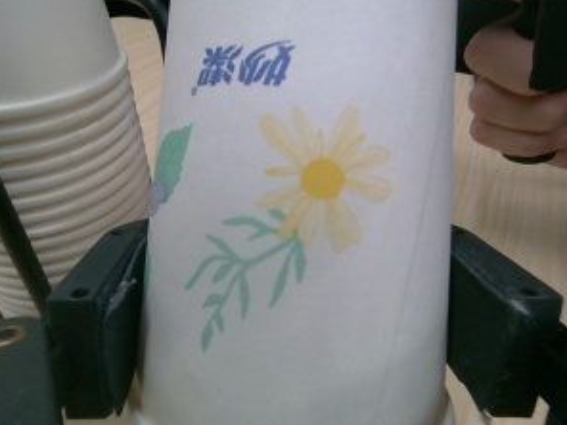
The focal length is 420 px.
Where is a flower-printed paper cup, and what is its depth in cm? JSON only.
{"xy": [295, 320], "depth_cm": 5.4}
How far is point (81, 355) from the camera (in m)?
0.062
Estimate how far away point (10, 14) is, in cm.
9.7
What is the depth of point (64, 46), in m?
0.108
